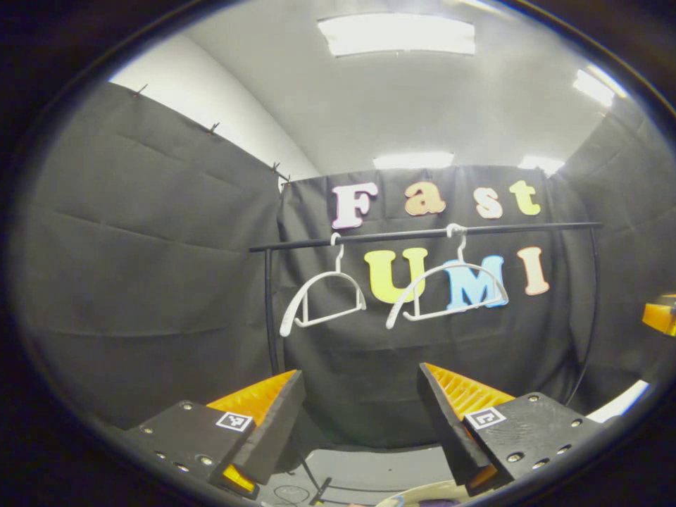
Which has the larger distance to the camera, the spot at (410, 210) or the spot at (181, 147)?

The spot at (410, 210).

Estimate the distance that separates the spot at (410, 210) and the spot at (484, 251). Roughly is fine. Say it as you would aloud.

Four hundred seventy-eight millimetres.

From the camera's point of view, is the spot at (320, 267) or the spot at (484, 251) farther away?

The spot at (320, 267).

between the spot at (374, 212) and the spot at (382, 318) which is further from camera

The spot at (374, 212).

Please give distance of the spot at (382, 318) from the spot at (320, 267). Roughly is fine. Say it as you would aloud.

Four hundred sixty-two millimetres.

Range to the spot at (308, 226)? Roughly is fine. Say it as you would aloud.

One thousand three hundred ninety-six millimetres.

